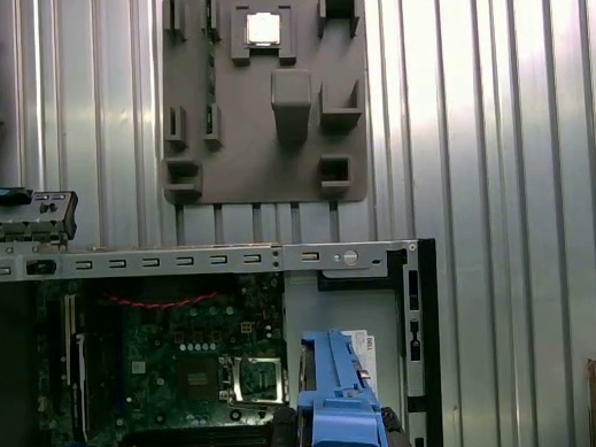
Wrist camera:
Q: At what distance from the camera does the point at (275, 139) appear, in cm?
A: About 46.7 centimetres
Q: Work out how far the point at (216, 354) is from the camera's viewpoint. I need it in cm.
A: About 44.5 centimetres
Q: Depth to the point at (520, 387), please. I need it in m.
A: About 0.462 metres
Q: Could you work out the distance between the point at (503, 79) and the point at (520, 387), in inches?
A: About 12.8 inches
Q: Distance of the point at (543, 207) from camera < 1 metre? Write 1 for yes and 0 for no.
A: 1
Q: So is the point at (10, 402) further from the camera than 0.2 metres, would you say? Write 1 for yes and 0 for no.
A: 1
